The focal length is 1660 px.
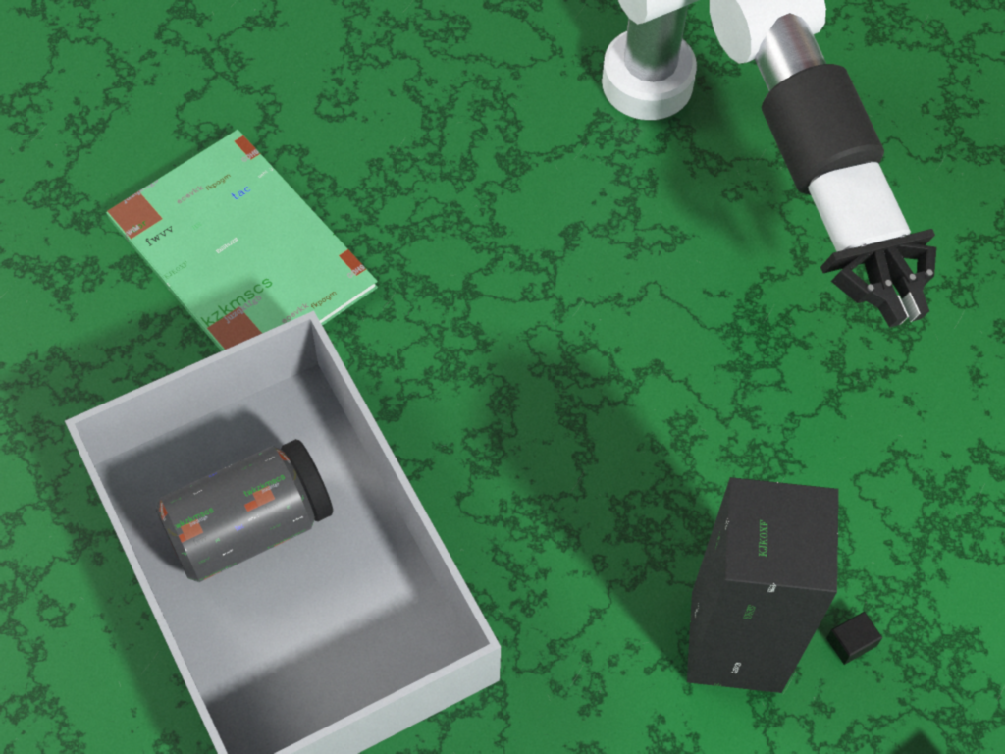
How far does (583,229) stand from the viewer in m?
1.39

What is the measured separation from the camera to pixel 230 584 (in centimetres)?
123.1

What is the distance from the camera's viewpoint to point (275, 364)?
1.28m

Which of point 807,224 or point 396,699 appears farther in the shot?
point 807,224

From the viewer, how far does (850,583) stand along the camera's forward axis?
1.24m

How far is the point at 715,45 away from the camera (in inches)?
58.21

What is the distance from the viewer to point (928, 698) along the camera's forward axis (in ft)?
3.94

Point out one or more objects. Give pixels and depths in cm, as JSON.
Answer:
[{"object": "book", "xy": [239, 244], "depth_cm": 136.1}, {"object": "box", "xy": [763, 583], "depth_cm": 102.0}]

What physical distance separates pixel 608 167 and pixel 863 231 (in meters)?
0.29

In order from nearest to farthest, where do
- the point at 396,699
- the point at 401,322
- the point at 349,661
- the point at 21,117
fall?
1. the point at 396,699
2. the point at 349,661
3. the point at 401,322
4. the point at 21,117

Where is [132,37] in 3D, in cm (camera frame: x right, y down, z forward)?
(-32.8, -30.0, 147.2)

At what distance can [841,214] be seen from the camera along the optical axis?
47.09 inches

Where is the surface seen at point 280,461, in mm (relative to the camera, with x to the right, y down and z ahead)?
(-161, 62, 1204)

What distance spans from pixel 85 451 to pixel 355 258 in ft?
0.93

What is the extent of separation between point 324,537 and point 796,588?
1.277 ft

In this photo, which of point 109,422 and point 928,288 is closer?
point 109,422

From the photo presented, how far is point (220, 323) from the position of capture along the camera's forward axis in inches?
52.20

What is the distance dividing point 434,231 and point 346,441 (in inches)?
8.10
